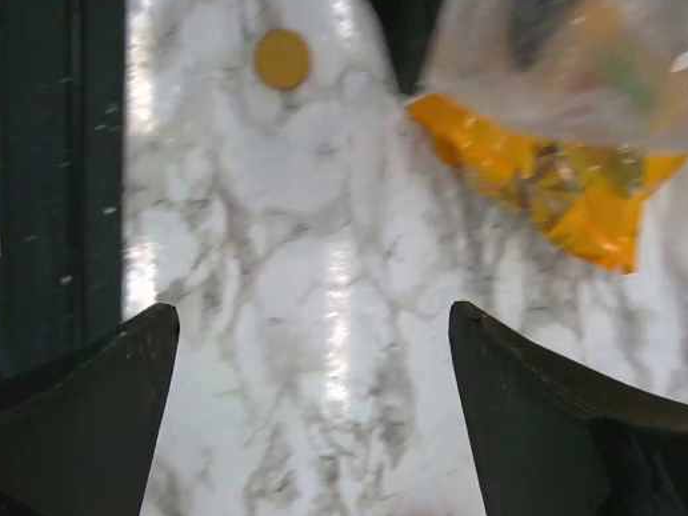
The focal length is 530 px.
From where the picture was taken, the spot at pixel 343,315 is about 396 mm away.
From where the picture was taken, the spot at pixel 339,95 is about 373 mm away.
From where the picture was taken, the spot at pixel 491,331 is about 116 mm away.
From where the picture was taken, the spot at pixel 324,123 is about 374 mm away.
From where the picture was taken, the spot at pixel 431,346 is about 410 mm away.
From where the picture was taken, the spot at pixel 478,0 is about 146 mm away.
